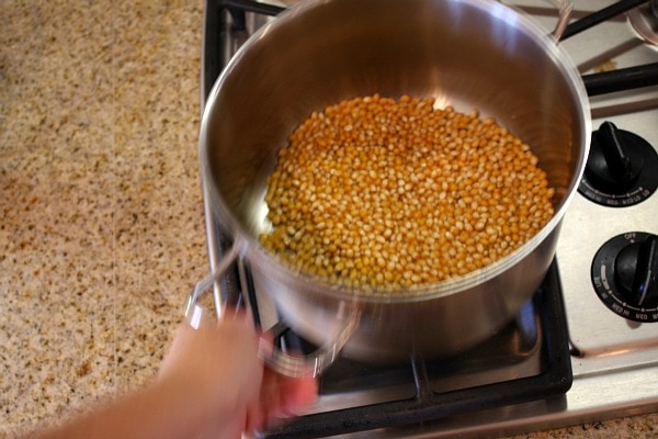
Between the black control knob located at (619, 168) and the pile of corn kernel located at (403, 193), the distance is 0.163 meters.
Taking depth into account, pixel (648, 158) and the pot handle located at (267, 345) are 0.314 meters apart.
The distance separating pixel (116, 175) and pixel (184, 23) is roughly 0.156 meters.
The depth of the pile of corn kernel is 0.807 meters.
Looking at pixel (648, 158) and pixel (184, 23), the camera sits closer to pixel (648, 158).
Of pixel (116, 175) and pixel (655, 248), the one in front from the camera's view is pixel (655, 248).
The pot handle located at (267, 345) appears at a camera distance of 0.686 meters.
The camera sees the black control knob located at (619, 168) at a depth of 0.745 meters.
